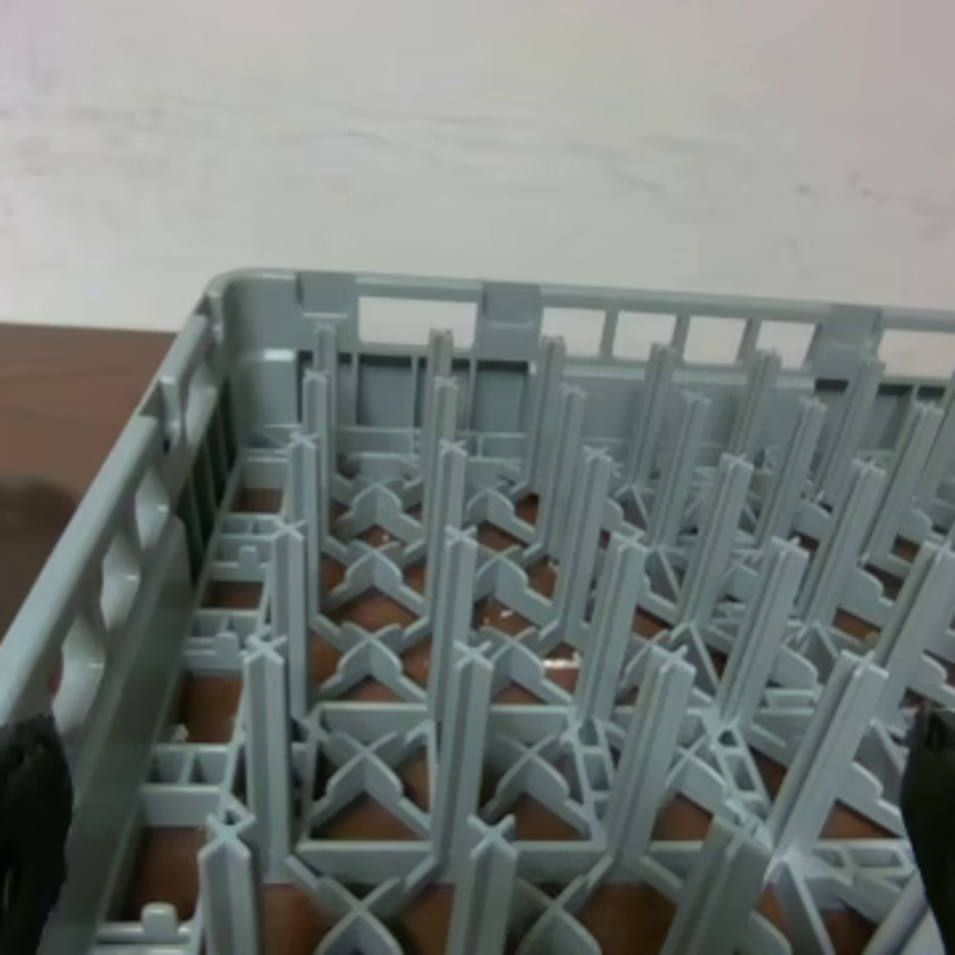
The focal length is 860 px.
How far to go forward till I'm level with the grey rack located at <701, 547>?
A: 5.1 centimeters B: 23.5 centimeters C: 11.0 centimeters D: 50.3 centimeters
B
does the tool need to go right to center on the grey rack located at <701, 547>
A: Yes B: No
A
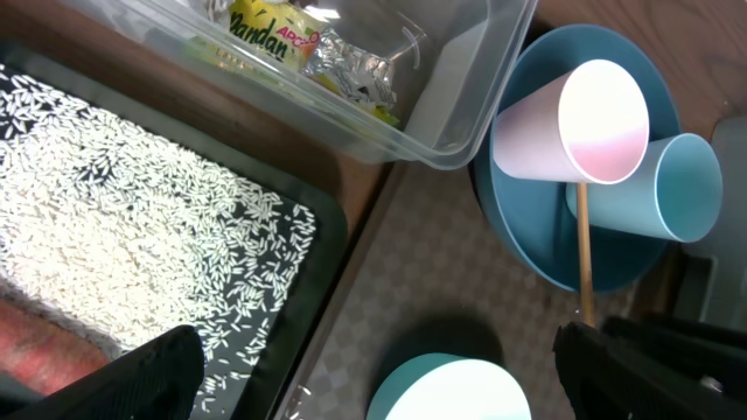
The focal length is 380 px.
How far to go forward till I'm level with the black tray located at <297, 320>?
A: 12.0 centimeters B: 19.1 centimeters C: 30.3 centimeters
A
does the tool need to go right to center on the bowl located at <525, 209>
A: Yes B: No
A
